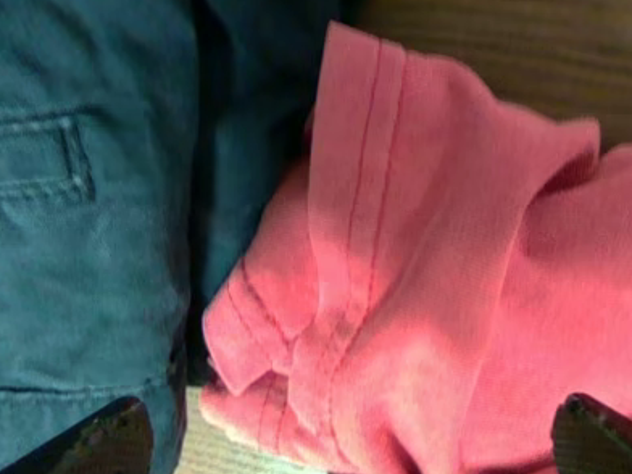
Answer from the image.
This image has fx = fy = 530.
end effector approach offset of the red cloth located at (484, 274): 3.0 cm.
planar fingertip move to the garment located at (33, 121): Left 5.7 cm, up 5.0 cm.
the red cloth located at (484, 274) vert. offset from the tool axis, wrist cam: Up 1.3 cm.
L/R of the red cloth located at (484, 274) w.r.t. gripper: Right.
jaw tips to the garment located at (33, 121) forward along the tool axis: 2.2 cm.
